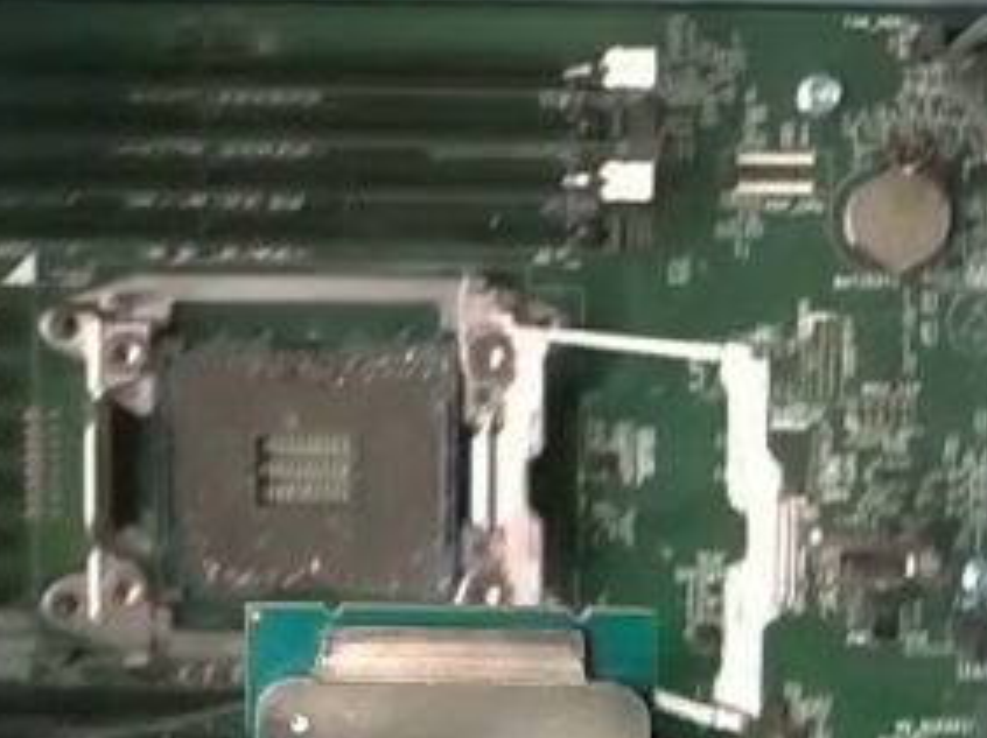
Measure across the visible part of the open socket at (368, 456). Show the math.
True span ≈ 8.8 cm
Edges: (83, 460), (538, 455)
Span in the image = √((538 − 83)² + (460 − 455)²) = 455 px
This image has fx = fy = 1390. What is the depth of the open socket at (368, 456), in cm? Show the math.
Depth = focal length × true span ÷ span in the image = 1390 × 8.8 ÷ 455 = 26.9 cm
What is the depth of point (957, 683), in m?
0.28
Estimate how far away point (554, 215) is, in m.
0.27
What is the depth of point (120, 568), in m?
0.27
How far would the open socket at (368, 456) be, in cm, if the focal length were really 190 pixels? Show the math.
Depth = focal length × true span ÷ span in the image = 190 × 8.8 ÷ 455 = 3.7 cm
